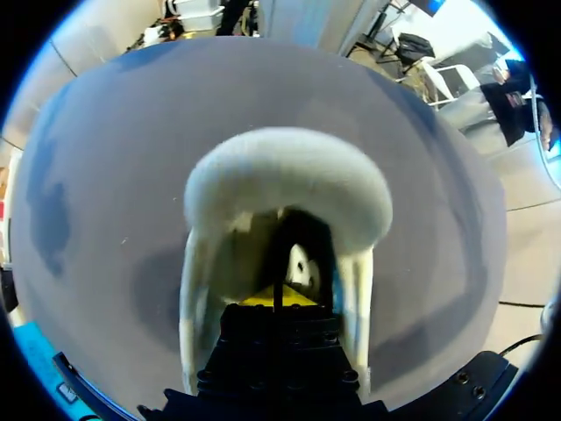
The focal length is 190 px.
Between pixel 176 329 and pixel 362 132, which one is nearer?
pixel 176 329

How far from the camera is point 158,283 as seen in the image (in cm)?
12.7

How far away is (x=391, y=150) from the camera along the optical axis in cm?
17.2

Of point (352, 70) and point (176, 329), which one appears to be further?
point (352, 70)

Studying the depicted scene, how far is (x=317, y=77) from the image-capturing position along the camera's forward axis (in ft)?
0.565

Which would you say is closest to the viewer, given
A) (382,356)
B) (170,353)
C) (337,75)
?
(170,353)

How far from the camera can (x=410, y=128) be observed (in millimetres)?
183

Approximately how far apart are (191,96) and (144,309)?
0.712 feet

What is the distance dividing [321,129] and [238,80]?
10.5 centimetres

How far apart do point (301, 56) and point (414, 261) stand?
0.934ft

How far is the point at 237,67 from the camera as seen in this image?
161 millimetres

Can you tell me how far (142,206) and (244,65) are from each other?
0.621ft

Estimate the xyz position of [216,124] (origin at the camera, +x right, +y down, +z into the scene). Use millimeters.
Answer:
(-58, -83, 150)

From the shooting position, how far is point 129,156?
135mm

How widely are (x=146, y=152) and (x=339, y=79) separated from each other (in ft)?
0.766

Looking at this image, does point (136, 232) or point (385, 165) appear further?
point (385, 165)

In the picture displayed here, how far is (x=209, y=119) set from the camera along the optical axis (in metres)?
0.150

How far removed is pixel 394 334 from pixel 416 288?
5.9cm

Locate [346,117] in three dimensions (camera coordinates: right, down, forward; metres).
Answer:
(0.072, -0.103, 0.169)

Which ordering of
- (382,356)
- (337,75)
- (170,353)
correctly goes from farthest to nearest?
(337,75) → (382,356) → (170,353)

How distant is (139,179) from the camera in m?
0.135

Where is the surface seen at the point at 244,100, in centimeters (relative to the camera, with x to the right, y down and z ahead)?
(-3.4, -11.3, 15.6)

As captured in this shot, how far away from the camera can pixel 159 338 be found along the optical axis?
11.9 centimetres
